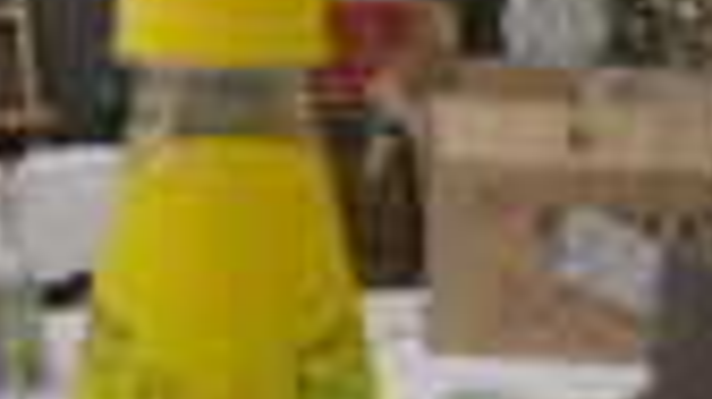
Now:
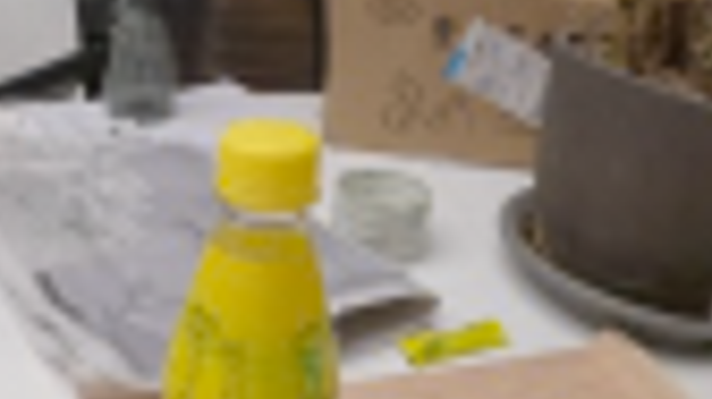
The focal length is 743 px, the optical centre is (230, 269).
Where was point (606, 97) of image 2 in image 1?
out of view
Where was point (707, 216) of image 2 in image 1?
out of view
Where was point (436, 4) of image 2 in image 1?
[538, 194]
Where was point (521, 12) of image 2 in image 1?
[626, 195]
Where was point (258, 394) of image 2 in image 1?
out of view
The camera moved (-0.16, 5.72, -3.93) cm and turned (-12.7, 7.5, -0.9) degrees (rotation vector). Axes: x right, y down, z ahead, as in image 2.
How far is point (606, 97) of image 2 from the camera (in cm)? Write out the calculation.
Match in image 1: out of view, so can't triangulate
Estimated depth: about 49.2 cm
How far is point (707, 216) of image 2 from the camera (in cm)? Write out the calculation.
Match in image 1: out of view, so can't triangulate
Estimated depth: about 48.5 cm
